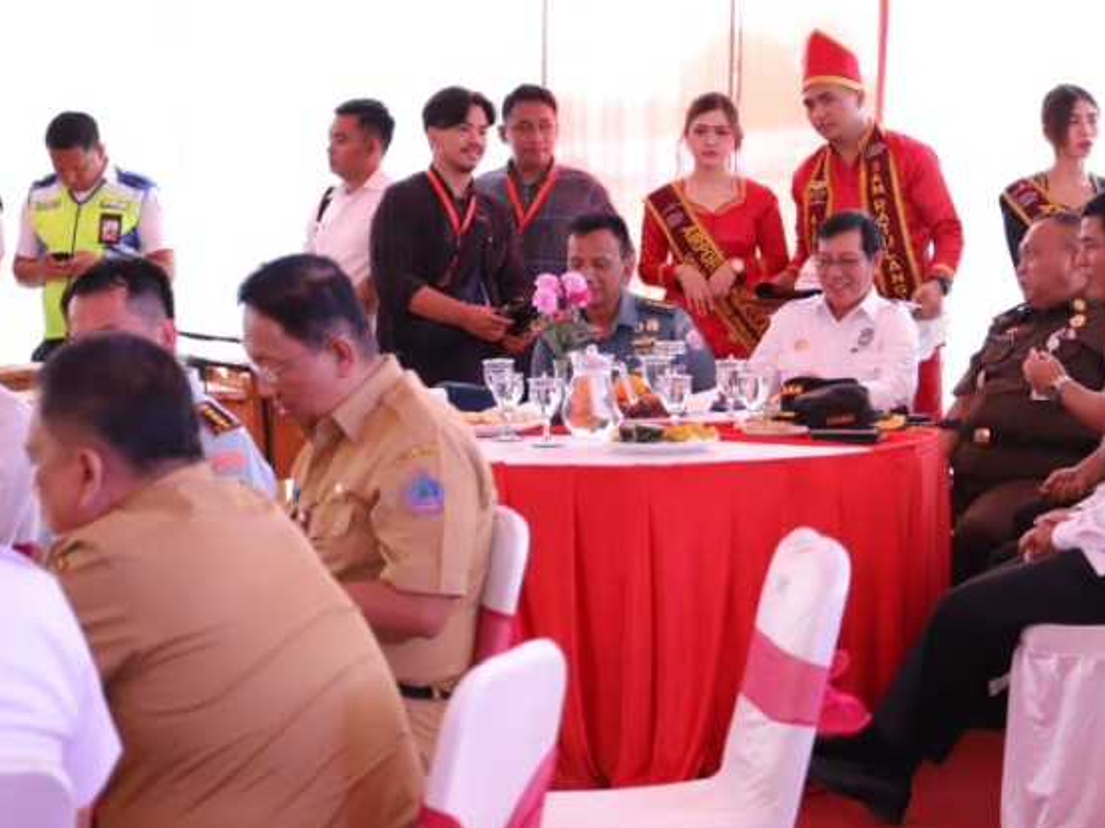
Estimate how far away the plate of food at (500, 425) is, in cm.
508.4
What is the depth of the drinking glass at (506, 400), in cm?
507.0
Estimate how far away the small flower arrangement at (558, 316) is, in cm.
526.2
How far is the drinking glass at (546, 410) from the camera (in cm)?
484.0
